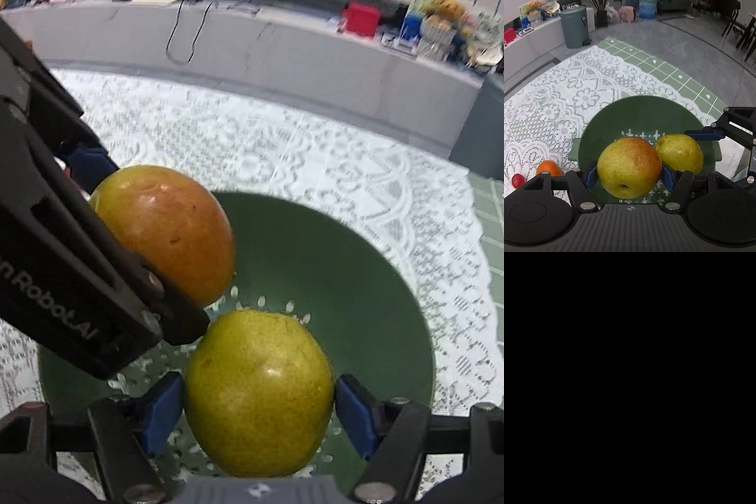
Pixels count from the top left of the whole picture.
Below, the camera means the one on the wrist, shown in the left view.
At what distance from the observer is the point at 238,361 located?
124mm

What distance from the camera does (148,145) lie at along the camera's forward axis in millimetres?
428

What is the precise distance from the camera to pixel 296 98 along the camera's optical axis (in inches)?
60.24

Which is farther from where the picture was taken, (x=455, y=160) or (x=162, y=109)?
(x=455, y=160)

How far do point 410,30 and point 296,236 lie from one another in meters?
1.598

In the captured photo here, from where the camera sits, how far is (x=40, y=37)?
5.228 ft

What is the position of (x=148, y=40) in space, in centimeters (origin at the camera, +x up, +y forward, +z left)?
(93.4, 151.0, 45.1)

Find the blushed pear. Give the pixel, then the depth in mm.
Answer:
[173, 230], 137 mm

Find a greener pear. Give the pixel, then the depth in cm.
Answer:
(258, 393), 11.7 cm

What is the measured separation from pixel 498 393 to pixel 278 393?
0.251 meters

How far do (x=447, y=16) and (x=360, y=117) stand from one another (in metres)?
0.606

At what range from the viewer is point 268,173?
41.4cm

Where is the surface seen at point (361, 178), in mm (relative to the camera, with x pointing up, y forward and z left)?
(85, 433, -123)

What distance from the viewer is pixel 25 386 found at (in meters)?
0.222

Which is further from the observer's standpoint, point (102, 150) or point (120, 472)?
point (102, 150)

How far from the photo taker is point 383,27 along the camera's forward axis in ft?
4.793

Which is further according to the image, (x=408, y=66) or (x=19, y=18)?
(x=19, y=18)

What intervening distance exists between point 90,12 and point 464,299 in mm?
1874

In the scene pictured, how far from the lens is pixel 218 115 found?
0.494 m
